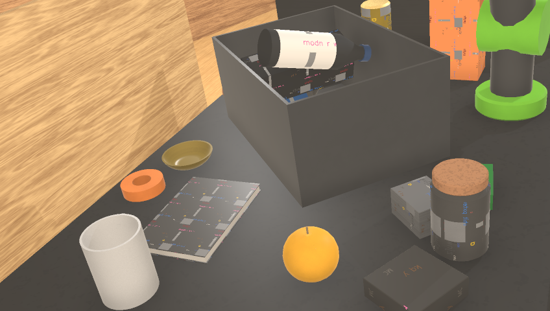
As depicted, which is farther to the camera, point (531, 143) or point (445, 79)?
point (531, 143)

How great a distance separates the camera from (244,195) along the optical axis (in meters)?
0.903

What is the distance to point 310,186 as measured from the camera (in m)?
0.861

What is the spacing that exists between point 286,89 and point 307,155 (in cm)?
26.0

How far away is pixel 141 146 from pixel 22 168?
1.209ft

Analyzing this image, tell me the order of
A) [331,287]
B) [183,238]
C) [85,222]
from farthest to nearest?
1. [85,222]
2. [183,238]
3. [331,287]

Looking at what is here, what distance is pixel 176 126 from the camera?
1.638 meters

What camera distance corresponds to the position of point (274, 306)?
2.303 feet

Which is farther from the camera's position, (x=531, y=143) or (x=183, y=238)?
(x=531, y=143)

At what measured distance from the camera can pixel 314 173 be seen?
33.66 inches

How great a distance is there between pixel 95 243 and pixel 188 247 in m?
0.126

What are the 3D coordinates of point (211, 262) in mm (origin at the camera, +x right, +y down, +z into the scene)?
(-86, 145, 793)

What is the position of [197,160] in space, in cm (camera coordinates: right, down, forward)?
(-13.8, 0.9, 104.1)

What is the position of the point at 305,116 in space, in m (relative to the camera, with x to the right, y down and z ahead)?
(0.043, -0.053, 0.809)

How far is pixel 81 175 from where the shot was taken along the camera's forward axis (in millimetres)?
1333

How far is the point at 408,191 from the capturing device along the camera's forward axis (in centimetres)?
79.4

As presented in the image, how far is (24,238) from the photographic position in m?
1.206

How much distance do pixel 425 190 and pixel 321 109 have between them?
180 millimetres

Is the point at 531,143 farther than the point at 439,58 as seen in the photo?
Yes

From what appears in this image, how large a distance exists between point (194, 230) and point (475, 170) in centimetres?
39.3

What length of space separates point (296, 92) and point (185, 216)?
0.339 m

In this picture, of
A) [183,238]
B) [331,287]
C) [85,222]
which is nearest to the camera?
[331,287]

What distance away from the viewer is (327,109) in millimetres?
817
